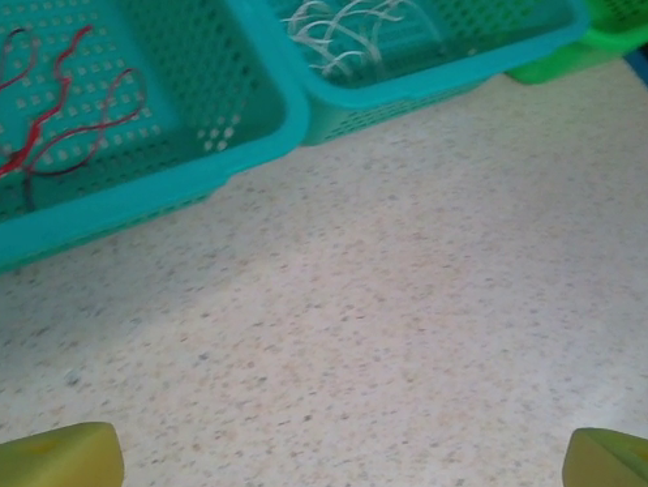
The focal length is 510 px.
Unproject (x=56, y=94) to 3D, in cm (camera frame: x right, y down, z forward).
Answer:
(-17.9, -9.9, 34.6)

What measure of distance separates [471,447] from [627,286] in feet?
0.734

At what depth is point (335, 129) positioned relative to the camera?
366mm

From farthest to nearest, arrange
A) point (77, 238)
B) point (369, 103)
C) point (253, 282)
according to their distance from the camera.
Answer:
point (253, 282), point (369, 103), point (77, 238)

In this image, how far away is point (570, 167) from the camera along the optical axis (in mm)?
481

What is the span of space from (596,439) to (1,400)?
29.0 cm

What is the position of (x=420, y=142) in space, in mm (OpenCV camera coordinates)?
(82, -85, 434)

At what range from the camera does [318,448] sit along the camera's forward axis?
305 millimetres

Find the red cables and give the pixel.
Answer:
(21, 154)

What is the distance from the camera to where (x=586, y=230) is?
17.80 inches

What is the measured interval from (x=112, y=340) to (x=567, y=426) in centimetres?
32.1

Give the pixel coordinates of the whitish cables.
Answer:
(342,18)

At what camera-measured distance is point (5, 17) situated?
359 mm

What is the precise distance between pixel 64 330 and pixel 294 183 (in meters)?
0.181

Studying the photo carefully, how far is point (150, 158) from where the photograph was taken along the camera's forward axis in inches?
13.67

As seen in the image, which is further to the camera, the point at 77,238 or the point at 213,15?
the point at 213,15

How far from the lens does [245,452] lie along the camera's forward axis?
292 millimetres

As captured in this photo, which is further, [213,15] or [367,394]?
[367,394]

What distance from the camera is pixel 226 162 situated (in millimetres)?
247
